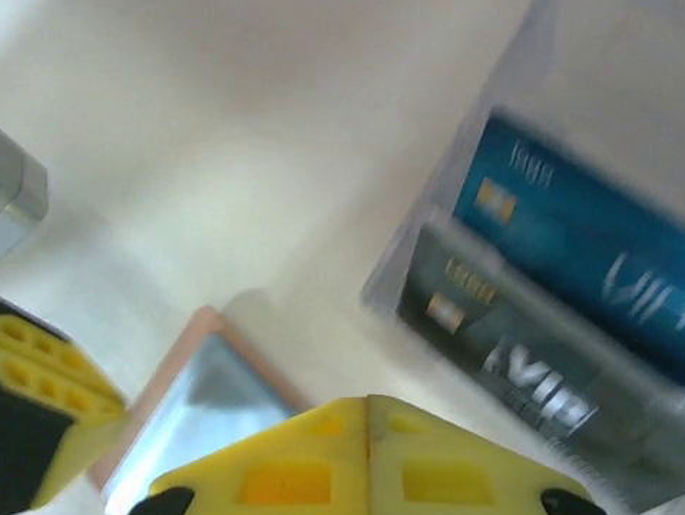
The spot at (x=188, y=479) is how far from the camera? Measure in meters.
0.067 meters.
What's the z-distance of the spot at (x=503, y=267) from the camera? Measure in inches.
5.6 inches.
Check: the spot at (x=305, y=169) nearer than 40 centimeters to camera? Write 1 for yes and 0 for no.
1
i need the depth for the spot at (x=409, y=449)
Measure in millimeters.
73 millimeters.
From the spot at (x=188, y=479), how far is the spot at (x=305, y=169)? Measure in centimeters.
16.4 centimeters.
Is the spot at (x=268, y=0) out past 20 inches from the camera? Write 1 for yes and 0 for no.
0
